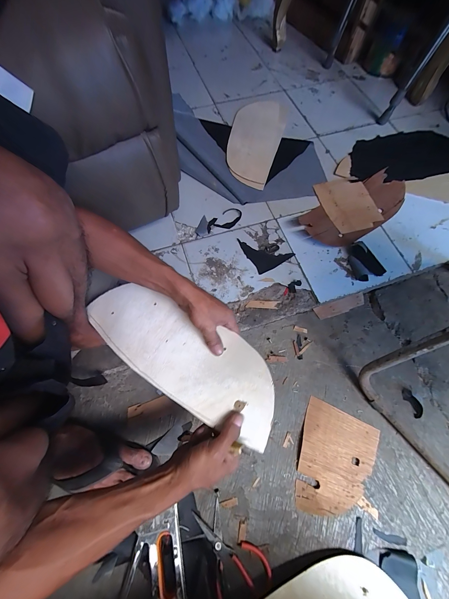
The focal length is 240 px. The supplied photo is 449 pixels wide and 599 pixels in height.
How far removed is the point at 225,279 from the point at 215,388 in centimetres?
33.1

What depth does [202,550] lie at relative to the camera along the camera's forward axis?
1.456 feet

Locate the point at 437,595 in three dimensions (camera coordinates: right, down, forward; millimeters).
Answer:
(379, 526, 429)

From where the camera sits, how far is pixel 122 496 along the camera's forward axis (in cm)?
31.0

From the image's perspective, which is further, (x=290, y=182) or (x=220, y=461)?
(x=290, y=182)

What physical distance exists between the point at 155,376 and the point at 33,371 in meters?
0.173

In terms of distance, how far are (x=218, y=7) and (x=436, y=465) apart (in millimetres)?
1780

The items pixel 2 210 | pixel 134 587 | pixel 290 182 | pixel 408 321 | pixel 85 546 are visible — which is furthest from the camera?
pixel 290 182

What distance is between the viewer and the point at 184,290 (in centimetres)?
39.5

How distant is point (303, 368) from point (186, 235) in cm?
48.7

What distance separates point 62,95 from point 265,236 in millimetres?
523

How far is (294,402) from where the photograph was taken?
0.554 m

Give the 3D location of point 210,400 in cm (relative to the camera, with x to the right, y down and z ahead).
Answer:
(-2.2, 16.5, 39.4)

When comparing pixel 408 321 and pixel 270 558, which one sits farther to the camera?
pixel 408 321

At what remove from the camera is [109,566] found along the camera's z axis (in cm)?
41.8

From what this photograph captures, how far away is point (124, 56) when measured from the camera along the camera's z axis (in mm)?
352

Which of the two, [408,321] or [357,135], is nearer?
[408,321]

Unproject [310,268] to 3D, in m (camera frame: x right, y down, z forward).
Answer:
(0.242, -0.088, 0.682)

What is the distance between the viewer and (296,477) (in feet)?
1.627

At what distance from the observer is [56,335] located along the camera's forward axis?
0.359 metres

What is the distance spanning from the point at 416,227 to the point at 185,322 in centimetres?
74.6

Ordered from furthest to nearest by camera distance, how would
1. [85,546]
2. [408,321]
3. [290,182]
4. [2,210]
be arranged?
[290,182], [408,321], [85,546], [2,210]

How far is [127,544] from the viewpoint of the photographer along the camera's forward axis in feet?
1.407
